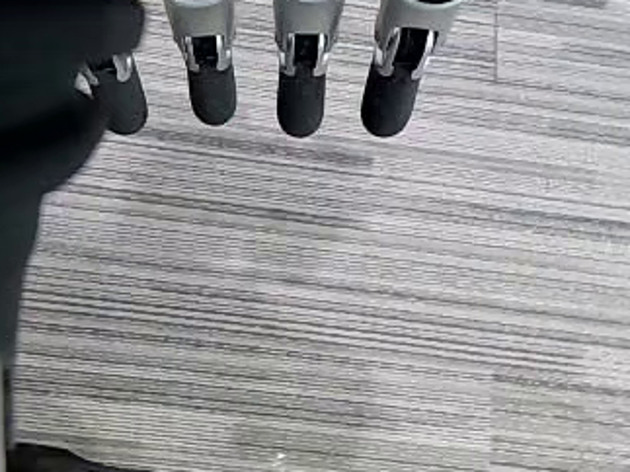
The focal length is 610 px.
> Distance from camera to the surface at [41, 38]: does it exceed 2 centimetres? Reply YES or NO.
YES.
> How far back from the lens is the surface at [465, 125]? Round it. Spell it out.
Sixty-six centimetres.
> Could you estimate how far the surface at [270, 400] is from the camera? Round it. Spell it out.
Fifty-six centimetres.
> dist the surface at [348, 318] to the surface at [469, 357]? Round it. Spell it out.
Twelve centimetres.
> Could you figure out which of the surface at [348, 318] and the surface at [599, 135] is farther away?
The surface at [599, 135].
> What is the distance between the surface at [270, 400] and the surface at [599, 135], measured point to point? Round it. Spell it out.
Forty-four centimetres.
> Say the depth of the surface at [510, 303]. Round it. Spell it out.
Sixty-two centimetres.
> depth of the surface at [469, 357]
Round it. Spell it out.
Sixty centimetres.
